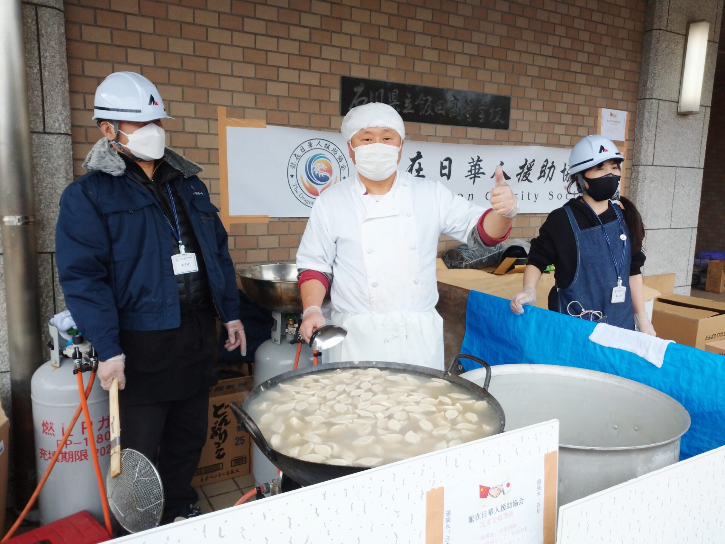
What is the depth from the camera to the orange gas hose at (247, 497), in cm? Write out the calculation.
Edge pixels: (234, 505), (257, 489)
Physical span across the line of sight ≈ 7.4 cm
Span in pixels = √((257 - 234)² + (505 - 489)²) = 28 px
Focal length ≈ 530 px
Distance = focal length · physical span / span in pixels = 530 · 7.4 / 28 = 140.1 cm
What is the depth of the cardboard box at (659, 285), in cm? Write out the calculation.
Edge pixels: (643, 283), (675, 280)
Physical span across the line of sight ≈ 29.7 cm
Span in pixels = √((675 - 643)² + (283 - 280)²) = 32 px
Distance = focal length · physical span / span in pixels = 530 · 29.7 / 32 = 491.9 cm
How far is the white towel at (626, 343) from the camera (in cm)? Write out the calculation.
Edge pixels: (595, 326), (664, 354)
Physical span across the line of sight ≈ 27.4 cm
Span in pixels = √((664 - 595)² + (354 - 326)²) = 74 px
Distance = focal length · physical span / span in pixels = 530 · 27.4 / 74 = 196.2 cm
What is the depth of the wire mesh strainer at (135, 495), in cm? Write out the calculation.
Edge pixels: (133, 449), (133, 533)
Physical span across the line of sight ≈ 28.9 cm
Span in pixels = 533 - 449 = 84 px
Distance = focal length · physical span / span in pixels = 530 · 28.9 / 84 = 182.3 cm
